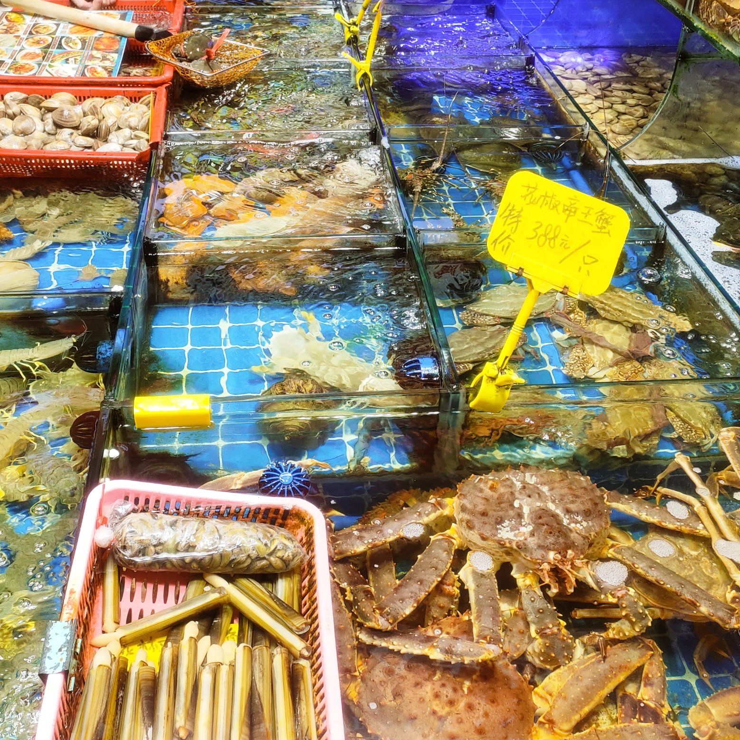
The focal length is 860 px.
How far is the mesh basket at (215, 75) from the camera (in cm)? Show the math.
Edges: (146, 44), (254, 67)
Physical size: about 23.4 cm
Size in pixels = sqrt((254 - 146)^2 + (67 - 44)^2) = 110 px
Distance from the camera = focal length * physical size / size in pixels = 860 * 23.4 / 110 = 182.9 cm
